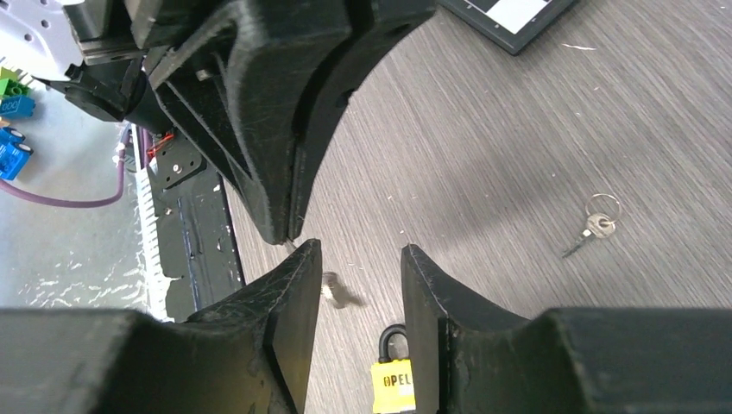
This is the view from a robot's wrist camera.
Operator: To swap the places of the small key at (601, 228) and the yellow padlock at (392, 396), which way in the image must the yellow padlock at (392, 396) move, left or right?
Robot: right
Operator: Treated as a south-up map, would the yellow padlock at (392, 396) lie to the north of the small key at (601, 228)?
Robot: yes
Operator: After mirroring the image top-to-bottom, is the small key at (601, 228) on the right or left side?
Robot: right
